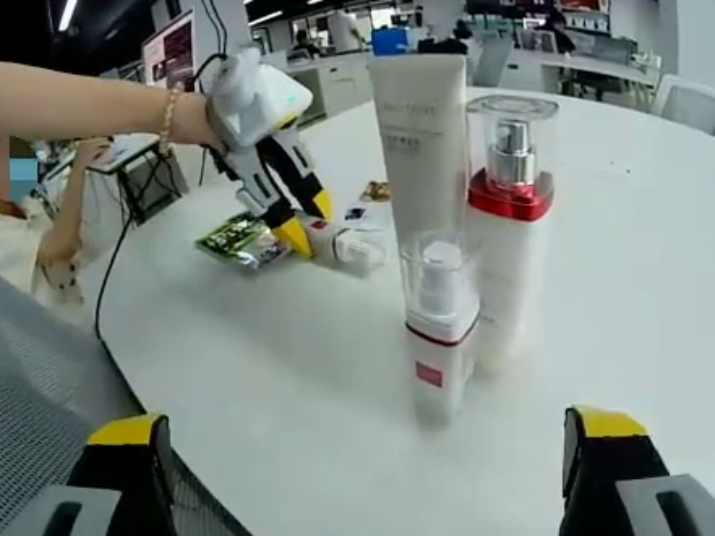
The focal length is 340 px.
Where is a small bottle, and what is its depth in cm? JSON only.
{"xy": [441, 297], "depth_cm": 13.5}
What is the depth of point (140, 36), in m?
3.395
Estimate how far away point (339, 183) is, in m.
0.492
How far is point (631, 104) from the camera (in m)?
2.171
